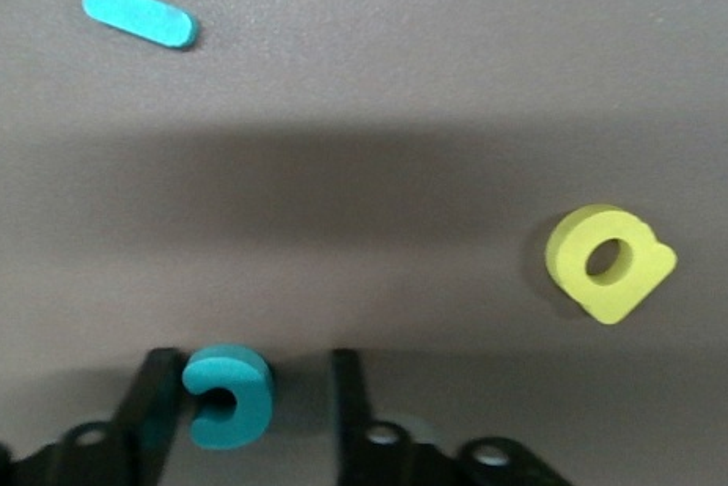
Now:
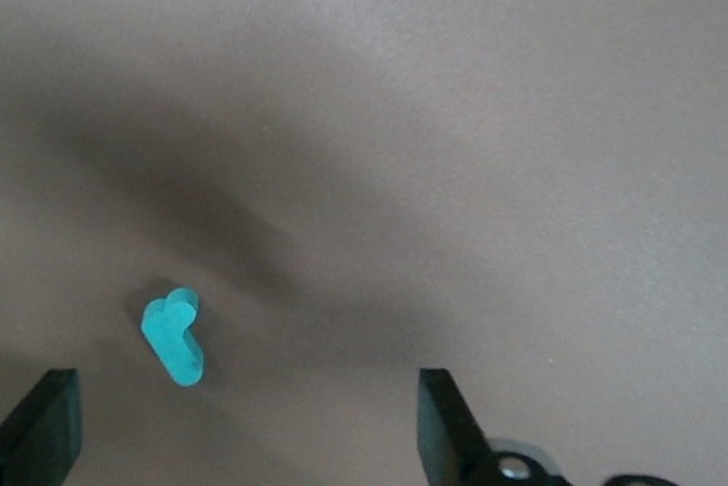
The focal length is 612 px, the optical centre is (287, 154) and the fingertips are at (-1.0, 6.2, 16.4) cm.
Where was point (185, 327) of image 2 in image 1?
out of view
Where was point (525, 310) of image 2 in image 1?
out of view
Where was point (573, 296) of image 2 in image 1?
out of view
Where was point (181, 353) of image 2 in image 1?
[147, 9]
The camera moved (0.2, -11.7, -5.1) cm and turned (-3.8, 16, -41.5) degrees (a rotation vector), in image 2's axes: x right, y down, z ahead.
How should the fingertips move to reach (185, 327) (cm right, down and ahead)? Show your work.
Match in image 1: out of view, so can't triangulate
Estimated depth: about 17.0 cm
Right of the camera = (x - centre x) * depth / focal length = (185 - 287) * 17.0 / 612 = -2.8 cm
Down from the camera = (y - centre y) * depth / focal length = (327 - 154) * 17.0 / 612 = 4.8 cm
Offset = (right, down, depth) - fingertips = (-2.8, 4.8, 17.0) - (-1.0, 6.2, 16.4) = (-1.8, -1.4, 0.6) cm
Between the fingers? maybe
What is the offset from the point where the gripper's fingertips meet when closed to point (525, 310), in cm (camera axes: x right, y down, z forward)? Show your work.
Match in image 1: out of view, so can't triangulate
Estimated depth: about 18.9 cm
Right of the camera = (x - centre x) * depth / focal length = (525 - 287) * 18.9 / 612 = 7.3 cm
Down from the camera = (y - centre y) * depth / focal length = (310 - 154) * 18.9 / 612 = 4.8 cm
Offset = (right, down, depth) - fingertips = (7.3, 4.8, 18.9) - (-1.0, 6.2, 16.4) = (8.3, -1.4, 2.5) cm
Between the fingers? no
